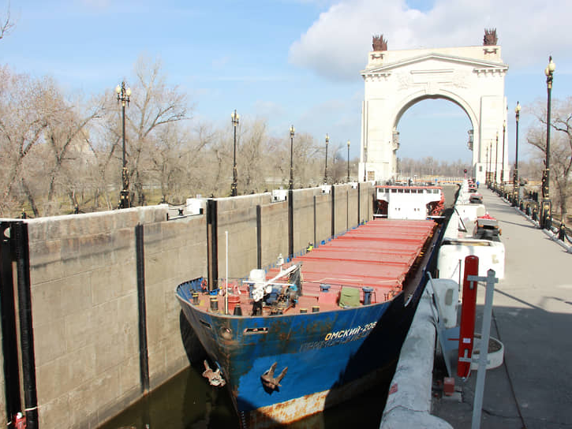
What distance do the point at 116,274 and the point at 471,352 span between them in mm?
7857

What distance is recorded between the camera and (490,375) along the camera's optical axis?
17.8 feet

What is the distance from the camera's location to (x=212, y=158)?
51.6 meters

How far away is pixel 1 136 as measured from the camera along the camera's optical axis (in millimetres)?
21960

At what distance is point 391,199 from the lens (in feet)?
109

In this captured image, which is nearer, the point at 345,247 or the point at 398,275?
the point at 398,275

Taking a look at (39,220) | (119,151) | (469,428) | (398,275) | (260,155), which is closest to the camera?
(469,428)

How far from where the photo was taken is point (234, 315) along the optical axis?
28.2ft

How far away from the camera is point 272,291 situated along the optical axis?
9.76 m

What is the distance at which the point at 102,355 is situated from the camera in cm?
965

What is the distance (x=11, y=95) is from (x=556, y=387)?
84.9ft

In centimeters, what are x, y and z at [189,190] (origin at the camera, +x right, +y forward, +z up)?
(-773, 3755, 193)

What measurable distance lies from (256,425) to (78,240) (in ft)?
16.8

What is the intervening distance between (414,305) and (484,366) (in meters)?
9.27

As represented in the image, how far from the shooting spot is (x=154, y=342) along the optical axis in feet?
36.6

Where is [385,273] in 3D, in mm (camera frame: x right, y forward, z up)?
(2897, 13513, -1713)

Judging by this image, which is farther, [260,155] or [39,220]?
[260,155]

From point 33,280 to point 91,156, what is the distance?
25395 mm

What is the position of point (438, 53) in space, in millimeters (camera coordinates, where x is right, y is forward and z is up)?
(21365, 64941, 22629)

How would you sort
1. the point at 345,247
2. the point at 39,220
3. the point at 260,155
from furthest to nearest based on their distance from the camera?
the point at 260,155 → the point at 345,247 → the point at 39,220

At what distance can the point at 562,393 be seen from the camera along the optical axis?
16.4ft

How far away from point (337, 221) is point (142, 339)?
19.8 meters

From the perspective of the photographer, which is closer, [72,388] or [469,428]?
[469,428]
